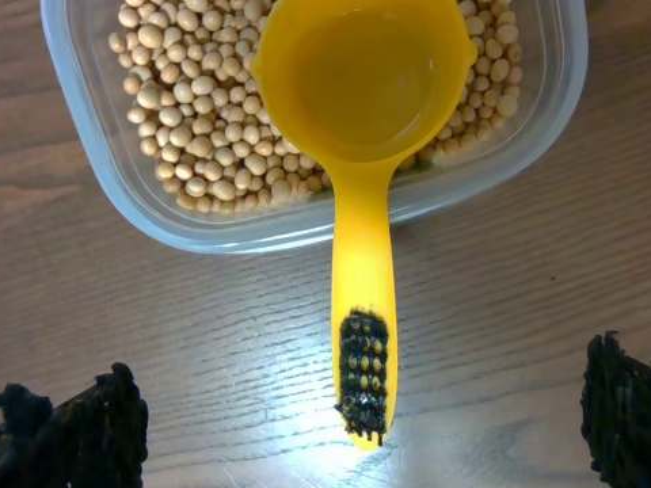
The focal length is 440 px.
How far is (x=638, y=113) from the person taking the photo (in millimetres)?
197

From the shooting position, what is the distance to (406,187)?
0.489 feet

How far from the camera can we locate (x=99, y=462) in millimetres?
86

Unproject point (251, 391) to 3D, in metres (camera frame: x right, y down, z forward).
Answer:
(-0.039, 0.079, 0.239)

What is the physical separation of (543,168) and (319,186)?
11.6 centimetres

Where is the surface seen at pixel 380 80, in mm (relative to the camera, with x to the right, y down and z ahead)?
(18, -54, 145)

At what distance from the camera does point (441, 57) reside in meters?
0.137

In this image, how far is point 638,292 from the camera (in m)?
0.213

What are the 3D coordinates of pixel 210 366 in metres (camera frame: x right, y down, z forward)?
(-0.061, 0.065, 0.238)

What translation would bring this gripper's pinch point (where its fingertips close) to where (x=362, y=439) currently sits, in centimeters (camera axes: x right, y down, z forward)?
(0.7, 3.1, 5.1)

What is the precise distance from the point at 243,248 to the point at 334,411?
0.127 m

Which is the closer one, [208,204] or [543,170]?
[208,204]

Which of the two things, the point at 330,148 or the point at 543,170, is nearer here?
the point at 330,148

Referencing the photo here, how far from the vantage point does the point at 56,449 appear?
7.4 centimetres

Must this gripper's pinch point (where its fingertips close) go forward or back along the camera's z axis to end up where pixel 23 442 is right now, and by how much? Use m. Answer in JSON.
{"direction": "back", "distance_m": 0.024}

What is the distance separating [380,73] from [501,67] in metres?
0.043

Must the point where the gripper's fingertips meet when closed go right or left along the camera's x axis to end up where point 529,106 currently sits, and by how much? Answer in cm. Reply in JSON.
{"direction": "right", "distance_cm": 6.2}

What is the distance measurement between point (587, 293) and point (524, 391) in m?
0.061

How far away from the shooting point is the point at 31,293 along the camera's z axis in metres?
0.237

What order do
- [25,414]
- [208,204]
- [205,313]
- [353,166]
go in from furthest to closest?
1. [205,313]
2. [208,204]
3. [353,166]
4. [25,414]

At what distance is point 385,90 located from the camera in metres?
0.145

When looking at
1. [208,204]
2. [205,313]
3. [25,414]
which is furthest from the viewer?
[205,313]

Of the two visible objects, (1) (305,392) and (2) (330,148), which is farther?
(1) (305,392)

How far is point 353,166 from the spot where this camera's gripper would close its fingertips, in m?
0.073

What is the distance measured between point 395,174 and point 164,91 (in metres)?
0.087

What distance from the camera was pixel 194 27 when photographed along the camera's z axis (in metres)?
0.159

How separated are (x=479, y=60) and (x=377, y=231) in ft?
0.237
